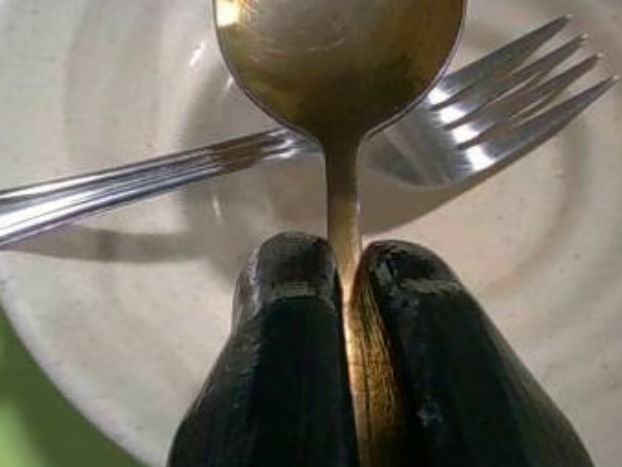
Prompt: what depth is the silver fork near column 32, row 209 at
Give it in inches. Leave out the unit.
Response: 4.9

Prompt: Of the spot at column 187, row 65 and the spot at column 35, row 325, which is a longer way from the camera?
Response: spot at column 187, row 65

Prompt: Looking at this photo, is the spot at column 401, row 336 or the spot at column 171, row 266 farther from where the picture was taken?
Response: spot at column 171, row 266

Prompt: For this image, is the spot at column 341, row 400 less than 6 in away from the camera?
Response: yes

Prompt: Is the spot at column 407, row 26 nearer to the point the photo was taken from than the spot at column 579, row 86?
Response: yes

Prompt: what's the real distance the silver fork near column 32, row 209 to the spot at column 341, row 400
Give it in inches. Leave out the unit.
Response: 3.0

